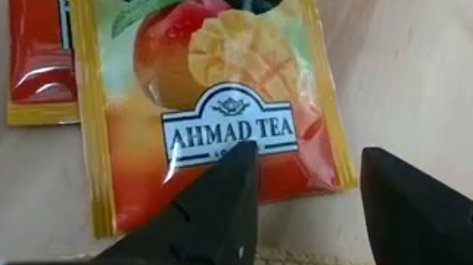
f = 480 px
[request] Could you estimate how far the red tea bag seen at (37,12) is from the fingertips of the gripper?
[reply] 2.8 in
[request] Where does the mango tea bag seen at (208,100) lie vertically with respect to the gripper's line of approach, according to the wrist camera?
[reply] 0.5 in up
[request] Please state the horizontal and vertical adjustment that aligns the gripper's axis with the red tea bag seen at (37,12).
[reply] 2.4 in left / 1.3 in up
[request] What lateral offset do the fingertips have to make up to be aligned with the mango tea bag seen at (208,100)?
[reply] 1.0 in left
